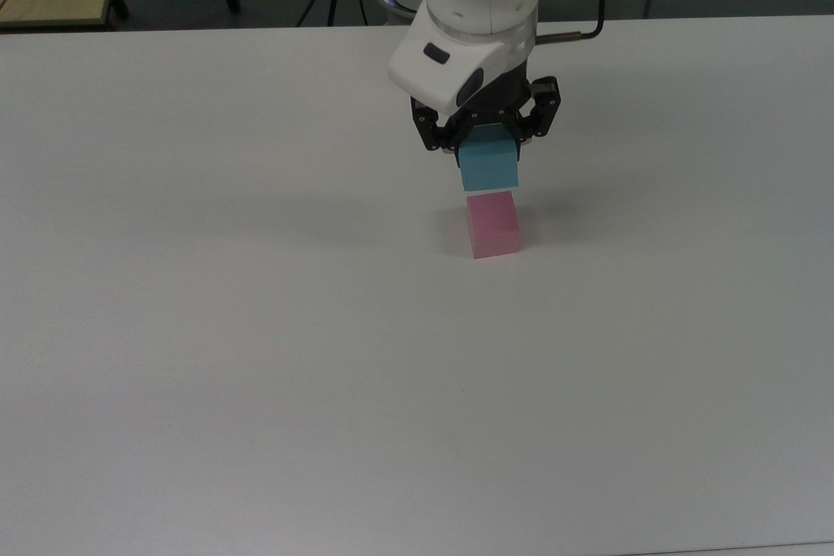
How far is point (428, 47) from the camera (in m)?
0.521
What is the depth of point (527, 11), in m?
0.510
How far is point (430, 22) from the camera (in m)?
0.524
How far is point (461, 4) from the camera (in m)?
0.489
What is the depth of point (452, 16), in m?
0.501
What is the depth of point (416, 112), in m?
0.632
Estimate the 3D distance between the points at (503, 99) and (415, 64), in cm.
9.8
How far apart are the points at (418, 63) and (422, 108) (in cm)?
11.5
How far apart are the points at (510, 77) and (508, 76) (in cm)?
0.5
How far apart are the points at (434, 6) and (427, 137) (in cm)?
17.0
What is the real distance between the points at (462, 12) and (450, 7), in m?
0.010
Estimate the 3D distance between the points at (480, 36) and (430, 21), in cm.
4.5
